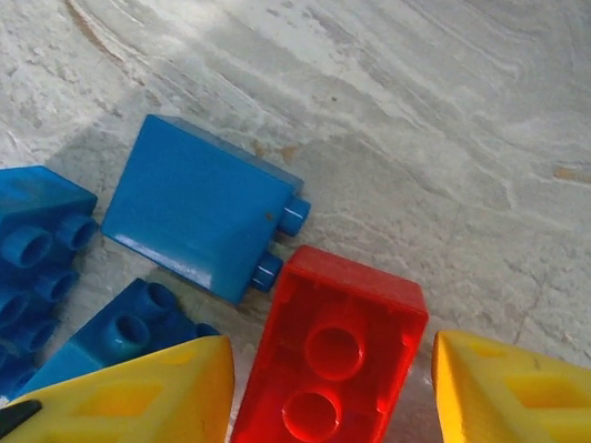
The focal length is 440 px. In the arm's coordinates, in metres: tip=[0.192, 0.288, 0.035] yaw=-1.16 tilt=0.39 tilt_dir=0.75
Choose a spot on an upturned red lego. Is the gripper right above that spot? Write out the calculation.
Upturned red lego: pixel (333, 358)
Where the gripper would land: (334, 354)
Gap right in the image: about 0.000 m
Gap up in the image: about 0.000 m
Image right, in the arm's axes = (cos(yaw), sin(yaw)) = (cos(-1.16), sin(-1.16)) = (0.399, -0.917)
Image up, in the arm's axes = (-sin(yaw), cos(yaw)) = (0.917, 0.399)
Move = gap right * image right + gap up * image up = 0.000 * (0.399, -0.917) + 0.000 * (0.917, 0.399) = (0.000, 0.000) m
New position = tip + move = (0.192, 0.288) + (0.000, 0.000) = (0.192, 0.288) m
Distance to move = sqrt(0.000^2 + 0.000^2) = 0.000 m
Lined up (within 0.02 m)? 0.000 < 0.02, so yes
